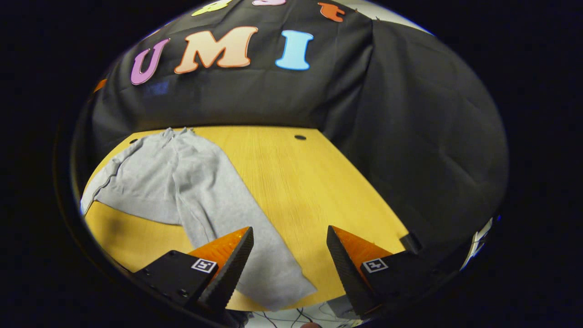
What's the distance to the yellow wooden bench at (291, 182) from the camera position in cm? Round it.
38

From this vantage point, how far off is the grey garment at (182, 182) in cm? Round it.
26

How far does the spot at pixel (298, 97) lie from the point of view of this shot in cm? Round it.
67

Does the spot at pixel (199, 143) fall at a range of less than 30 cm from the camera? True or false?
False.

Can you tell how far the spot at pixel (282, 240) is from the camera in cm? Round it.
23

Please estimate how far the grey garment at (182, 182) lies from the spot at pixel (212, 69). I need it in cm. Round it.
61

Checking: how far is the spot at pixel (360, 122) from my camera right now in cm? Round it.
75

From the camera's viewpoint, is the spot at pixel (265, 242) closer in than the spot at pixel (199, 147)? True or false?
True.

